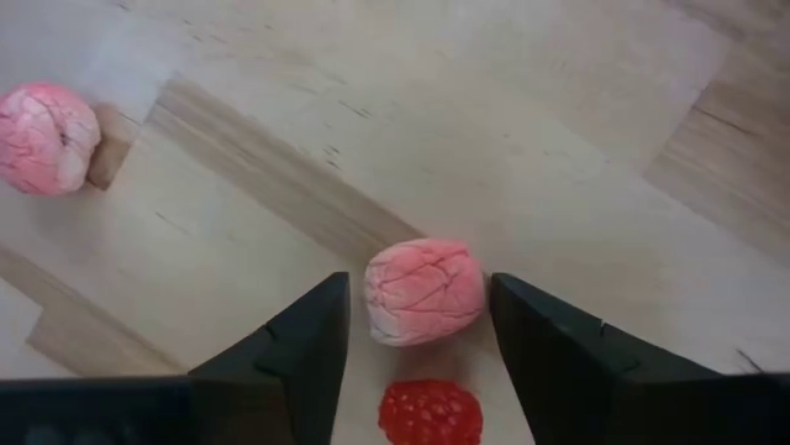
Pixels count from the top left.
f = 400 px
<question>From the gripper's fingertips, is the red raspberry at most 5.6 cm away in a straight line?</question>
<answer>Yep</answer>
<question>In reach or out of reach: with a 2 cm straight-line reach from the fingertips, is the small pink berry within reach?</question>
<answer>Yep</answer>
